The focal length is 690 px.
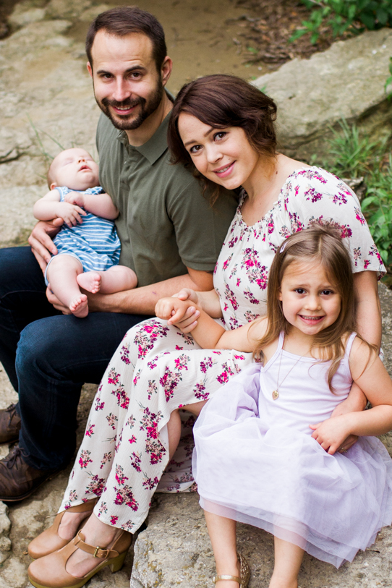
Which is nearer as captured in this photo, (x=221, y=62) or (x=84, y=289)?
(x=84, y=289)

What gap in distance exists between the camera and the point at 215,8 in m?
5.40

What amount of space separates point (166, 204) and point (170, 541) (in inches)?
42.1

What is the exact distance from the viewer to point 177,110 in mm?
2086

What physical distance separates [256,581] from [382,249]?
1.57m

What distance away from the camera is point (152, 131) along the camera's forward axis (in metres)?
2.35

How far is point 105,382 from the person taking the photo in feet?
7.11

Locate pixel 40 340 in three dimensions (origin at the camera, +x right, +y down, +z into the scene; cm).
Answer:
(-51, 15, 224)

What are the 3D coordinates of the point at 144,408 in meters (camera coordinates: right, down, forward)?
(-0.15, 0.34, 2.03)

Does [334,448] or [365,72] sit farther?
[365,72]

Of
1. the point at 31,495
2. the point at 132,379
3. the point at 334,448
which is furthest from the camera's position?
the point at 31,495

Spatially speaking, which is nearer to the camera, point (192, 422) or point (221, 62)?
point (192, 422)

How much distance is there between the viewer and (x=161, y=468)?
2098mm

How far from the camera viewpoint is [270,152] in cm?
212

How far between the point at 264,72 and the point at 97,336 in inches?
112

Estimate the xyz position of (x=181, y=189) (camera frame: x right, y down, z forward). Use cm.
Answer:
(-5, -34, 224)

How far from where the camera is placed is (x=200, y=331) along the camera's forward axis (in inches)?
87.3

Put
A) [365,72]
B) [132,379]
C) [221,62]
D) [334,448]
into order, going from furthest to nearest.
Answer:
[221,62] > [365,72] > [132,379] > [334,448]

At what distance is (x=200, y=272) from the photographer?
234cm

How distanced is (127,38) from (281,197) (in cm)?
73

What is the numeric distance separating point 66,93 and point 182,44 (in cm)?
96

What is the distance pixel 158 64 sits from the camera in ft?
7.57

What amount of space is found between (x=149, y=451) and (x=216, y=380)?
0.30 m
